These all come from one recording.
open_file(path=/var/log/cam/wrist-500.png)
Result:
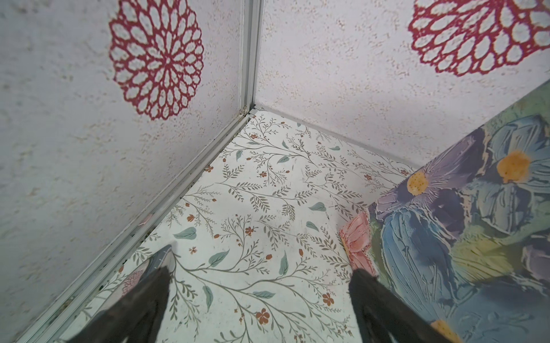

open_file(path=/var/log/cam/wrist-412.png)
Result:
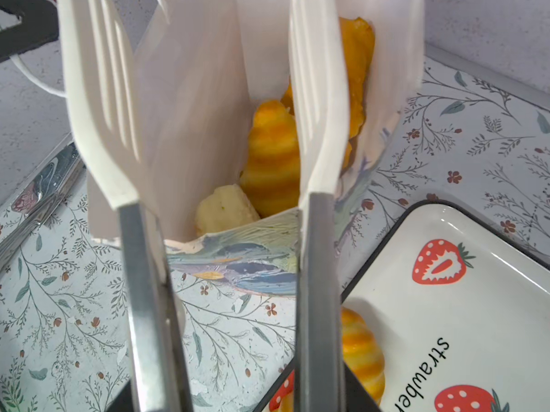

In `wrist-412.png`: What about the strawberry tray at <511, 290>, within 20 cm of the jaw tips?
No.
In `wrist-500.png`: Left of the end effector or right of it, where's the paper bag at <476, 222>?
Right.
